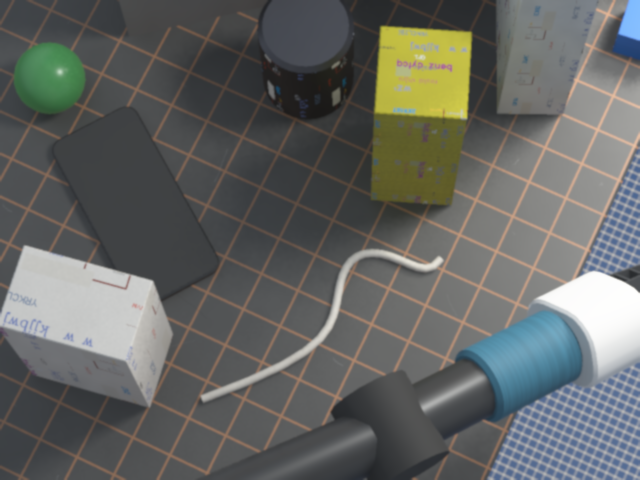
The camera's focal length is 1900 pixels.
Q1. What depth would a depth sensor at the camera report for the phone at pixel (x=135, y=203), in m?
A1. Roughly 1.51 meters.

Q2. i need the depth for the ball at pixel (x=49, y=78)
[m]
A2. The depth is 1.49 meters.

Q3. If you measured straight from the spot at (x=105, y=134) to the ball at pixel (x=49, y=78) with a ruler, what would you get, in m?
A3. Around 0.07 meters.

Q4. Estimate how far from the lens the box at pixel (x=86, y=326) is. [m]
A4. Its depth is about 1.32 meters.

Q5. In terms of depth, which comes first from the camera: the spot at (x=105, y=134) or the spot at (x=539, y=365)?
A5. The spot at (x=539, y=365) is in front.

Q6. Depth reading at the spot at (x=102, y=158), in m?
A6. It's about 1.52 meters away.

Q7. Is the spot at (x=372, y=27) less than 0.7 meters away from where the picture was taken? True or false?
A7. false

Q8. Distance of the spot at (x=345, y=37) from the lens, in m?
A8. It's roughly 1.44 meters from the lens.

